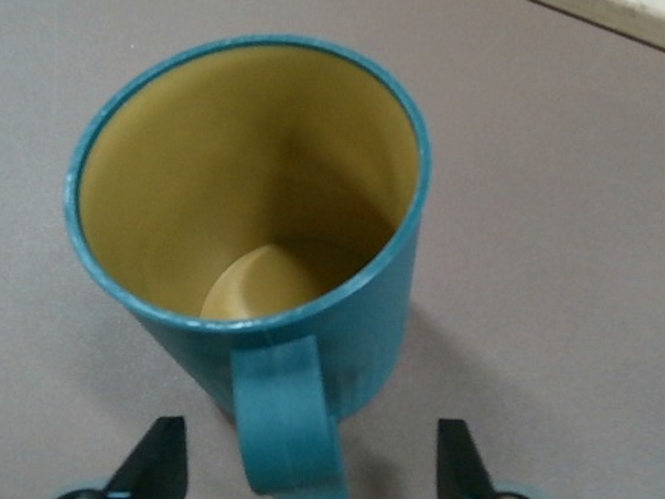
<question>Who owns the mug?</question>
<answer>Can't tell from the photo.</answer>
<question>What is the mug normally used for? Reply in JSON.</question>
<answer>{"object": "mug", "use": "holding drinks"}</answer>
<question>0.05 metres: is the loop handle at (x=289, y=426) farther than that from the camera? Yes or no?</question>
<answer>Yes.</answer>
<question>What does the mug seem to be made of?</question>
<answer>It seems to be made of plastic, though it could be another smooth material.</answer>
